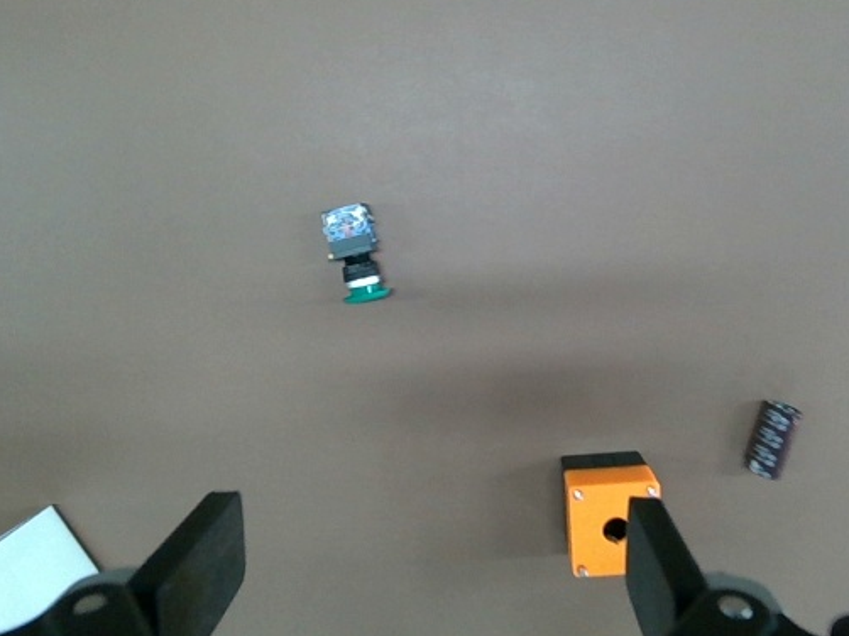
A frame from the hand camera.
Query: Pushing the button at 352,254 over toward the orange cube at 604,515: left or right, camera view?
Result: right
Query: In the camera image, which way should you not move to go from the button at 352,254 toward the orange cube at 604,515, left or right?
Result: left
